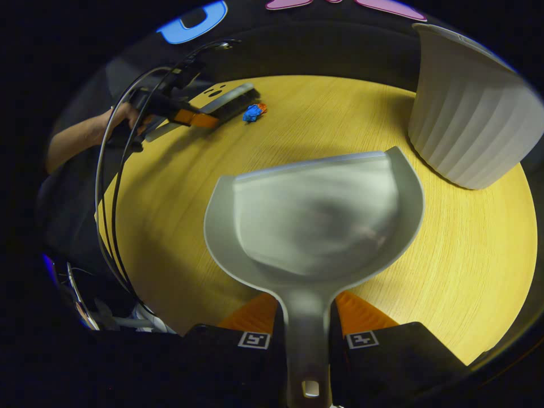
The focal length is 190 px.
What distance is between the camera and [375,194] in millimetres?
145

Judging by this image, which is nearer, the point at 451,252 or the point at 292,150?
the point at 451,252

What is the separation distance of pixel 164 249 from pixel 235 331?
21.8cm

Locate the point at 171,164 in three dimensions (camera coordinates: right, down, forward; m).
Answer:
(-0.209, -0.091, 0.324)

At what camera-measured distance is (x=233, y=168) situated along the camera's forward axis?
26.1 cm

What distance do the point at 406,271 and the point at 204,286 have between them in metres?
0.226

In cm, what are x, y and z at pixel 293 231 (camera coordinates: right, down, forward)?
(1.9, 2.9, 16.5)

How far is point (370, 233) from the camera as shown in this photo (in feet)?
0.447

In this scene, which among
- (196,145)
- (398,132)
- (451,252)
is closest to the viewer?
(451,252)

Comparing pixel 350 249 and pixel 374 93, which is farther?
pixel 374 93

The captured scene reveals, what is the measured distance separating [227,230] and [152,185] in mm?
259

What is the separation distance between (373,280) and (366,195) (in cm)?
9.5

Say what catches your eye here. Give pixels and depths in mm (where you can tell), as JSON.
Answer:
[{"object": "blue scrap", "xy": [252, 114], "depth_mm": 292}, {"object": "bin", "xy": [473, 118]}, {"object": "table", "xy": [481, 249]}, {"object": "broom", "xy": [232, 101], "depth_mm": 313}, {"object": "dustpan", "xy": [317, 215], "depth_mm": 162}]

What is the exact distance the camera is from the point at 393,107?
0.830 ft

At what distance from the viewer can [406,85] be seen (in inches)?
11.05

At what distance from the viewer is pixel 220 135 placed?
0.319 metres

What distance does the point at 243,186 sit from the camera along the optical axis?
0.201m

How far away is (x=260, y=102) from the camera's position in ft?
1.158
